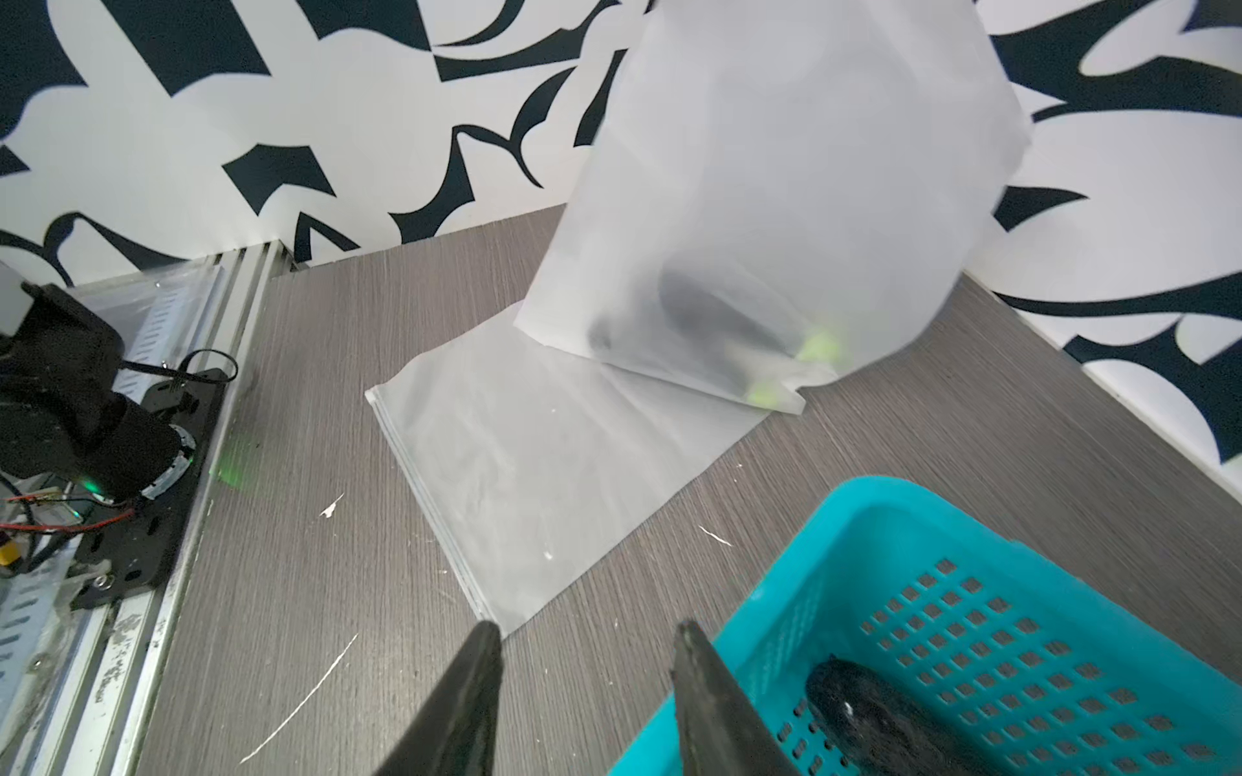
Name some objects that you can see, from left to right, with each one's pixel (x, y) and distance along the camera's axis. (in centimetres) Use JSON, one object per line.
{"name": "translucent plastic bag", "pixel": [526, 461], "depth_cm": 34.4}
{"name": "black fuzzy object", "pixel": [874, 723], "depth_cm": 20.3}
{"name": "teal plastic basket", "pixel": [1013, 652], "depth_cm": 18.4}

